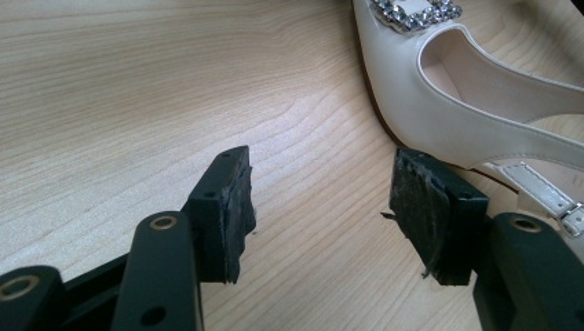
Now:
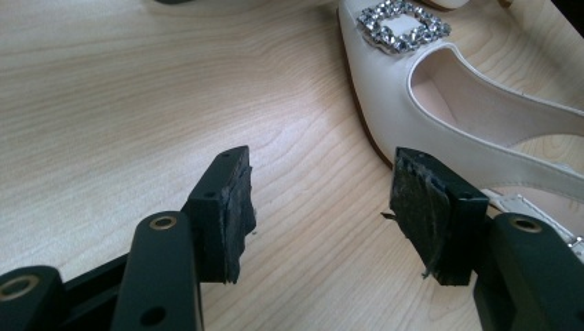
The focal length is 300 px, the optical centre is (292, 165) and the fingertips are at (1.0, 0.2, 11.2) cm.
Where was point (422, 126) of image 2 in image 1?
[431, 102]
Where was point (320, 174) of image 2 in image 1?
[329, 146]
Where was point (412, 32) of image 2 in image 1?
[423, 12]
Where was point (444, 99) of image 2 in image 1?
[453, 83]
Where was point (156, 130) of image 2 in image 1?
[175, 95]
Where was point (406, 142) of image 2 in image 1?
[416, 120]
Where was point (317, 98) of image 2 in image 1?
[329, 75]
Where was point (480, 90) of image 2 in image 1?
[488, 72]
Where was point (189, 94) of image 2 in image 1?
[207, 64]
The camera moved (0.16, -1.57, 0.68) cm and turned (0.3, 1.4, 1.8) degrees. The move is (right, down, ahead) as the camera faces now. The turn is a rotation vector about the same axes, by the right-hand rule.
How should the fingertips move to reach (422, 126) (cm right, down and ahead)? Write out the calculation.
Match in image 1: (431, 102)
Lens distortion: small
Corrected for the turn = (431, 102) rotated by (-0.3, -1.4, -1.8) degrees = (420, 100)
Parallax in y = 100 - 126 = -26 px
Pixels from centre = 100 - 165 = -65 px
Depth = (focal length * move down - pixels from centre * move ahead) / parallax = (300 * (-1.57) - (-65) * 0.68) / (-26) = (-471 - (-44.2)) / (-26) = -426.8 / (-26) = 16.4 cm
Right of the camera = (x - centre x) * depth / focal length = (422 - 292) * 16.4 / 300 = 7.1 cm
Down from the camera = (y - centre y) * depth / focal length = (126 - 165) * 16.4 / 300 = -2.1 cm
From the fingertips = (right, down, depth) - fingertips = (7.1, -2.1, 16.4) - (1.0, 0.2, 11.2) = (6.1, -2.3, 5.2) cm
Would the fingertips close on that exact spot? no
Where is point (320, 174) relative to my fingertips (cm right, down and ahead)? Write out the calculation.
Match in image 1: (329, 146)
Lens distortion: small
Corrected for the turn = (329, 146) rotated by (-0.3, -1.4, -1.8) degrees = (321, 147)
Parallax in y = 147 - 174 = -27 px
Pixels from centre = 147 - 165 = -18 px
Depth = (focal length * move down - pixels from centre * move ahead) / parallax = (300 * (-1.57) - (-18) * 0.68) / (-27) = (-471 - (-12.24)) / (-27) = -458.76 / (-27) = 17.0 cm
Right of the camera = (x - centre x) * depth / focal length = (320 - 292) * 17.0 / 300 = 1.6 cm
Down from the camera = (y - centre y) * depth / focal length = (174 - 165) * 17.0 / 300 = 0.5 cm
From the fingertips = (right, down, depth) - fingertips = (1.6, 0.5, 17.0) - (1.0, 0.2, 11.2) = (0.6, 0.3, 5.8) cm
Would the fingertips close on that exact spot? no
